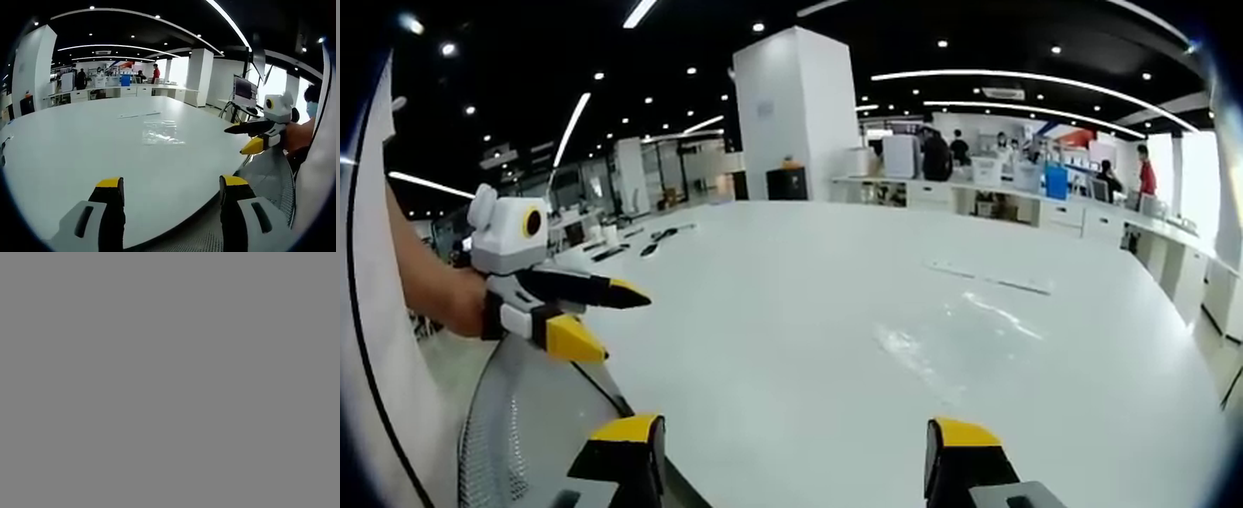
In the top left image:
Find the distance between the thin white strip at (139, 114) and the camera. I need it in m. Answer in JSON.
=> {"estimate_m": 0.678}
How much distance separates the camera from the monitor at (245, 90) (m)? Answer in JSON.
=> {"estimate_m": 0.796}
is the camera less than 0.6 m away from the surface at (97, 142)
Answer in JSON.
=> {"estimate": true}
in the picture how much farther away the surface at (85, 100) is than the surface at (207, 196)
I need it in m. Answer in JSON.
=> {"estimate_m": 1.589}
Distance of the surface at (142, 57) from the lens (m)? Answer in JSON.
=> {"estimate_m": 5.686}
